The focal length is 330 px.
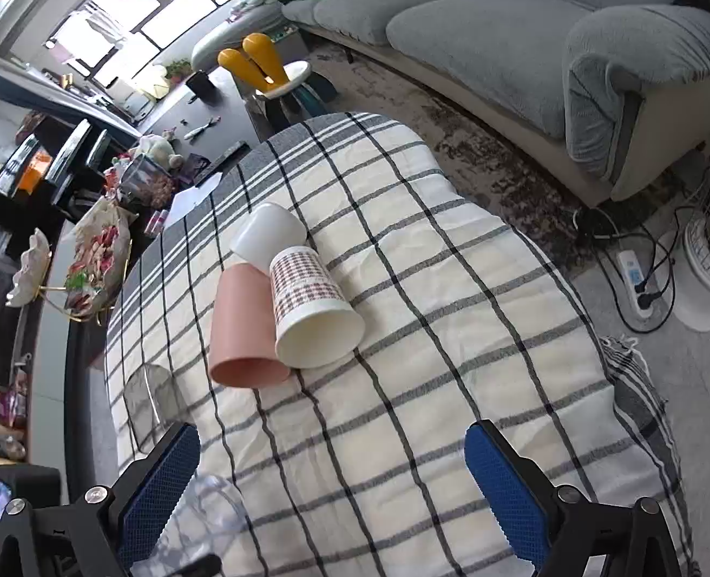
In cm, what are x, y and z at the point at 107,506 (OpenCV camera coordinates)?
(-6.1, 5.2, 5.1)

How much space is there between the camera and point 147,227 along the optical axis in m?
0.707

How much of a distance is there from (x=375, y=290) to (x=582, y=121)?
443 mm

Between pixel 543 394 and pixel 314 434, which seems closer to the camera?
pixel 543 394

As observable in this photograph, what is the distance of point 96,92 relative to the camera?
2.754 metres

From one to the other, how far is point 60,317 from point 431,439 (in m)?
2.006

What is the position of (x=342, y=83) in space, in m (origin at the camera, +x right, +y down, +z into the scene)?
(-0.041, -1.017, 1.424)

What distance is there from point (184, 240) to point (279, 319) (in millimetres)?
316

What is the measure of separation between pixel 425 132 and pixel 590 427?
1074 mm

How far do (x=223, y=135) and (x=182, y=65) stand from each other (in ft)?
13.078

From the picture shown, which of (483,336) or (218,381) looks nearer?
(483,336)

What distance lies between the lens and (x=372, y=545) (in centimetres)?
20.3

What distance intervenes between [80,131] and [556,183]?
130.04 inches

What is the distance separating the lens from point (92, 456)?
1.108 meters

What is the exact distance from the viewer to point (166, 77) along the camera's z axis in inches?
127.60

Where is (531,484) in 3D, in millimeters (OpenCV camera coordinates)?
(48, 49, 67)

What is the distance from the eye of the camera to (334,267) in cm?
32.9

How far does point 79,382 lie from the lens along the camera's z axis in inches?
51.14

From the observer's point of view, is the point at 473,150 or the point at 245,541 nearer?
the point at 245,541

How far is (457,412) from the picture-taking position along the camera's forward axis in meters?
0.229

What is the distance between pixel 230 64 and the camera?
990mm

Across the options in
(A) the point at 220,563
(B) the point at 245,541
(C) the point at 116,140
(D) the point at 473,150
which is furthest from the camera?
(C) the point at 116,140

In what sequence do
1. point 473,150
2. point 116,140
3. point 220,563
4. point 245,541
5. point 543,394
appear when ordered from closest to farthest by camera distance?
1. point 220,563
2. point 543,394
3. point 245,541
4. point 473,150
5. point 116,140
